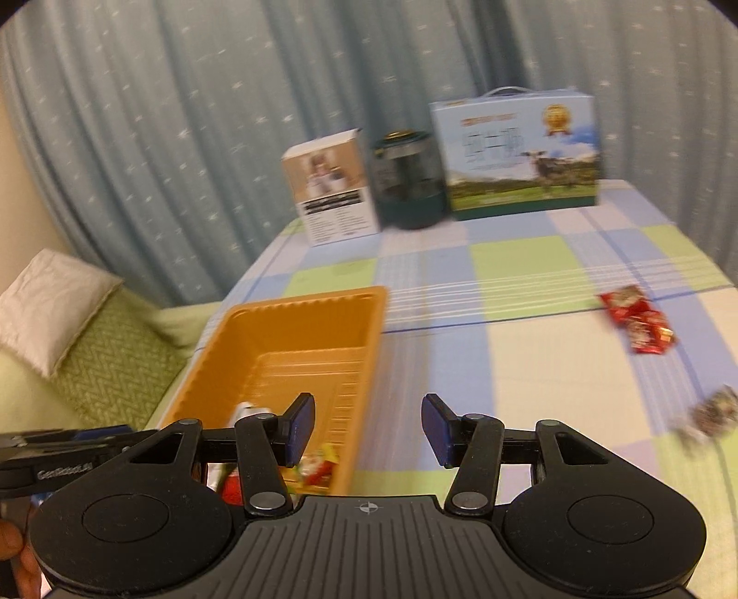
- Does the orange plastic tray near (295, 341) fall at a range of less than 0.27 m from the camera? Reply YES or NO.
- NO
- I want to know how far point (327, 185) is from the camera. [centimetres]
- 56.8 cm
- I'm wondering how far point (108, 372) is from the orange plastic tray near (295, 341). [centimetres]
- 81.2 cm
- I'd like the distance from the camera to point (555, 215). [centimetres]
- 50.7 cm
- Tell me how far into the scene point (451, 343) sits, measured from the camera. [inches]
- 14.5 in
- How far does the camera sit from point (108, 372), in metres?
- 0.816 m
